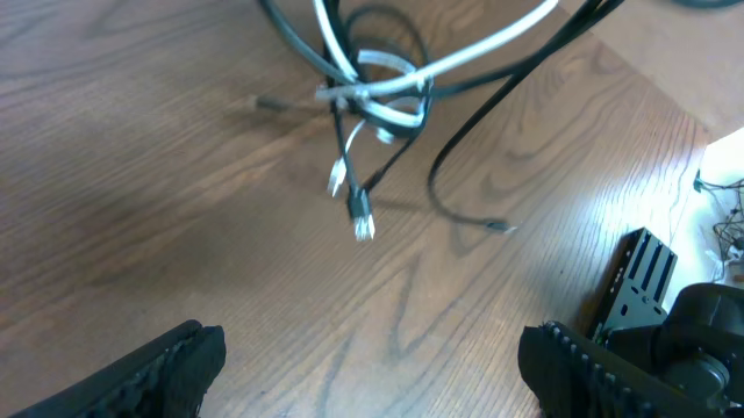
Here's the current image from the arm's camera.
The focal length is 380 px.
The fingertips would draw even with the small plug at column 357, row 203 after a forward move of 30.6 centimeters.
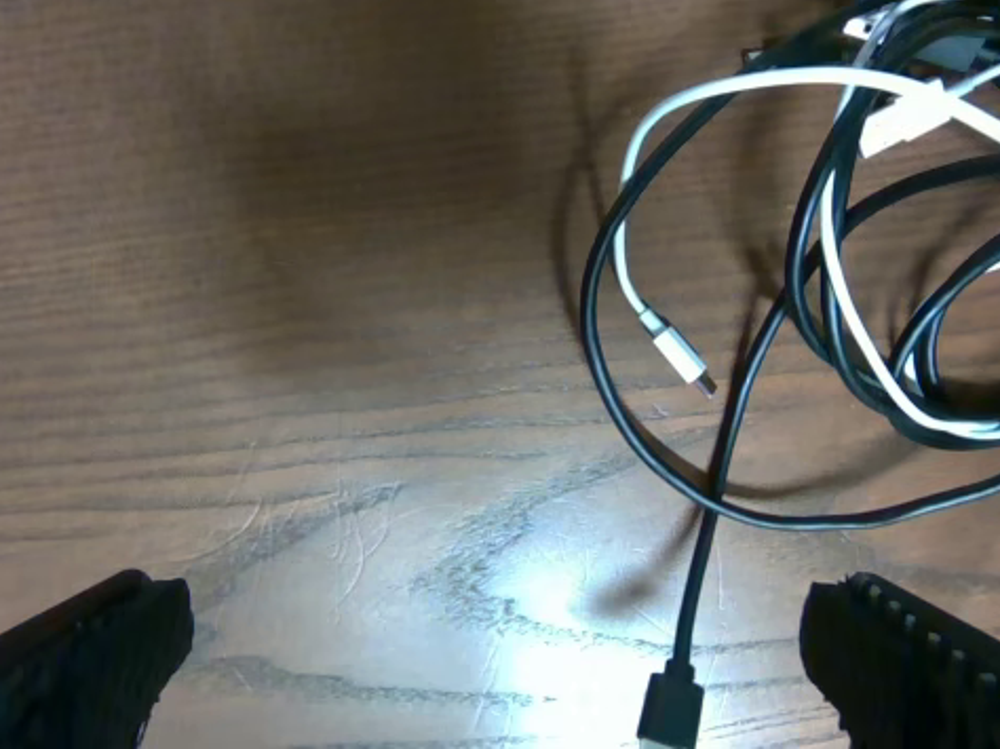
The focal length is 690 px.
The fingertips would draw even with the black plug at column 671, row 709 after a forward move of 6.4 centimeters.
